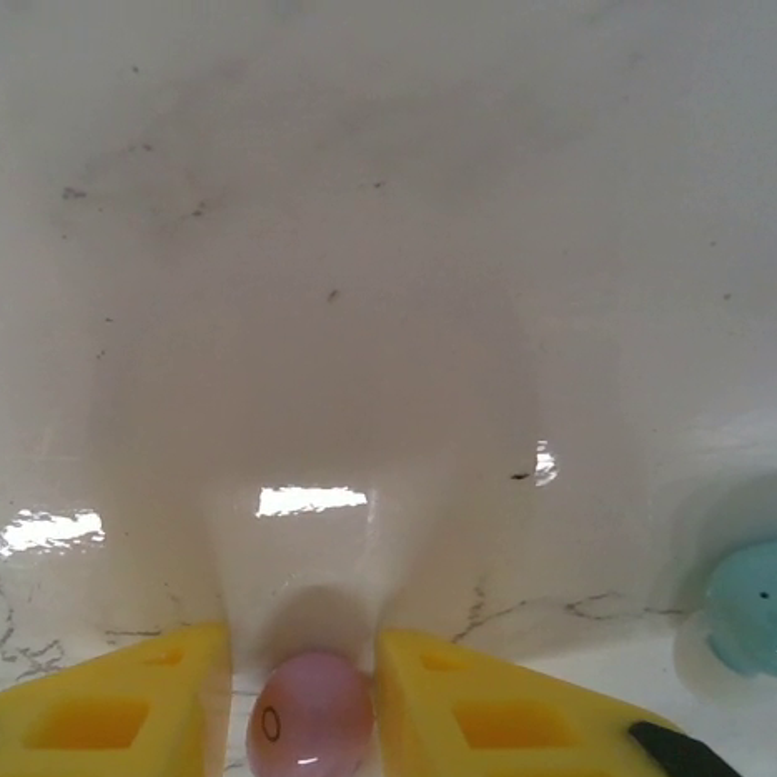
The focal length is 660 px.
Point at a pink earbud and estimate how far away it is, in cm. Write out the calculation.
Position in the image: (310, 742)
Endpoints: (248, 724), (373, 724)
Apparent size = 373 - 248 = 125 px
Real size ≈ 1.7 cm
Depth = focal length * real size / apparent size = 660 * 1.7 / 125 = 9.0 cm
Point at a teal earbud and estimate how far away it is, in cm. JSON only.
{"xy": [776, 604], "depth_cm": 7.2}
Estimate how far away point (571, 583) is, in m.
0.09
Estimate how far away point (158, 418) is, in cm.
7.5
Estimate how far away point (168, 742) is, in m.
0.06
